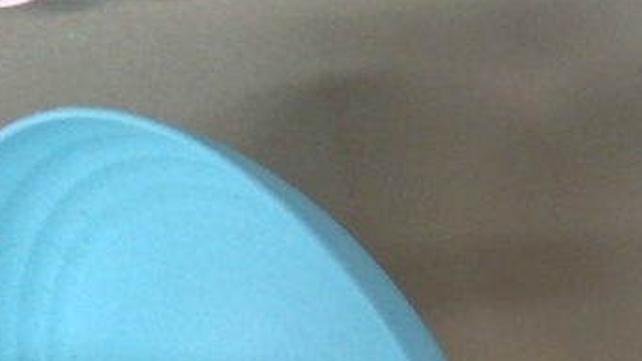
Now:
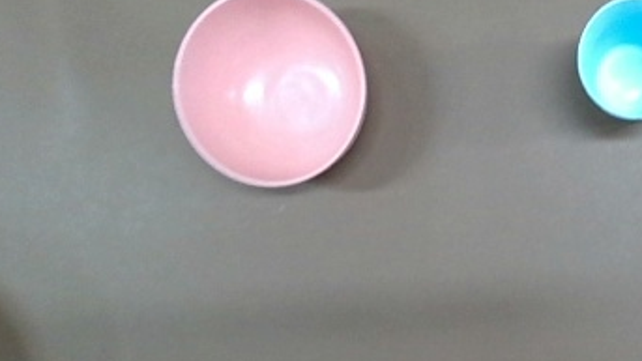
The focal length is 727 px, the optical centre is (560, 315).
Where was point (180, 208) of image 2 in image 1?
out of view
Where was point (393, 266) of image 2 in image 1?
[259, 117]
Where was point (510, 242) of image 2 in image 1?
[431, 68]
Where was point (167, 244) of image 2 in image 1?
out of view
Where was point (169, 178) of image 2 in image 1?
out of view
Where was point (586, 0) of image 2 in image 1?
out of view
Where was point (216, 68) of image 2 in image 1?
out of view
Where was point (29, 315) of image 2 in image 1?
out of view
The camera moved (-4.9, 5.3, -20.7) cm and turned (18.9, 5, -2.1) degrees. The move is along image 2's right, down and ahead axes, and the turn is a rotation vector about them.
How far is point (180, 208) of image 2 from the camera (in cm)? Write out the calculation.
In image 1: out of view, so can't triangulate
Depth by eye ≈ 56.6 cm
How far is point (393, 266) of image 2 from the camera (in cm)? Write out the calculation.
In image 1: (259, 117)
Lens distortion: small
With the camera's turn undone = (259, 117) rotated by (-18.9, -5, 2.1) degrees = (197, 347)
Disparity in x = 197 - 393 = -196 px
Pixels from centre = 197 - 560 = -363 px
Depth = (focal length × move right - pixels from centre × move ahead) / disparity = (727 × (-4.9) - (-363) × (-20.7)) / (-196) = (-3562.3 - 7514.1) / (-196) = -11076.4 / (-196) = 56.5 cm
